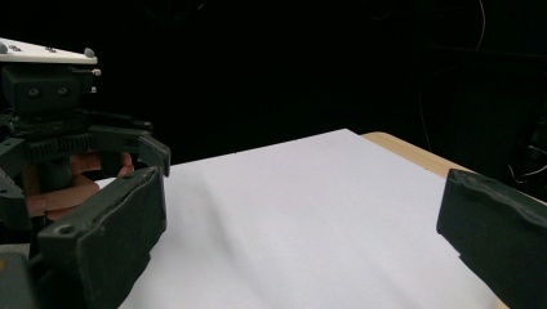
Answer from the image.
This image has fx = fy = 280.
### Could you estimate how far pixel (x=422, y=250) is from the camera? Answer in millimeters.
288 mm

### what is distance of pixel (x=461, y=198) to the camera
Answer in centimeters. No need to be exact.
8 cm

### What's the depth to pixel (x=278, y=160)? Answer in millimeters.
477 mm

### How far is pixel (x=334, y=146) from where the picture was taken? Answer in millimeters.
521 mm

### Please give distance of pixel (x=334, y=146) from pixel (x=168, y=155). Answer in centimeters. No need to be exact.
36 cm

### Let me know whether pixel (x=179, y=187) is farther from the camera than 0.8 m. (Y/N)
N

